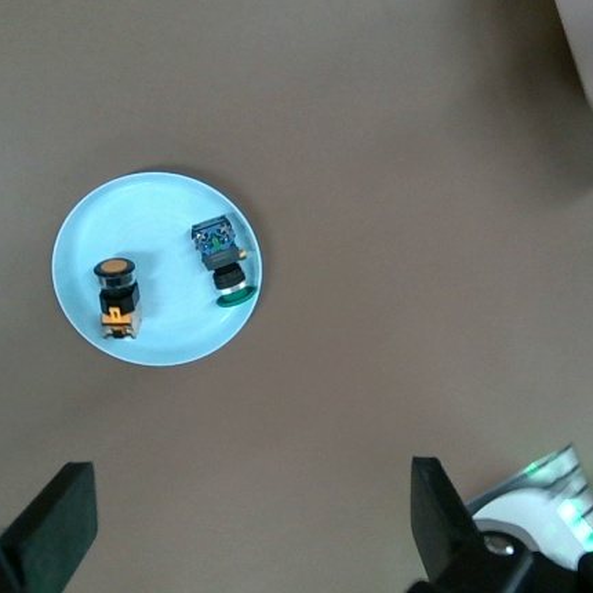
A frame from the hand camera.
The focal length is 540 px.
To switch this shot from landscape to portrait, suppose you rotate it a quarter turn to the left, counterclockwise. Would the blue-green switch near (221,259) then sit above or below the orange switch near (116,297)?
above

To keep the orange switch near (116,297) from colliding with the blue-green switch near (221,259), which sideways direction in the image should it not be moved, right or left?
right

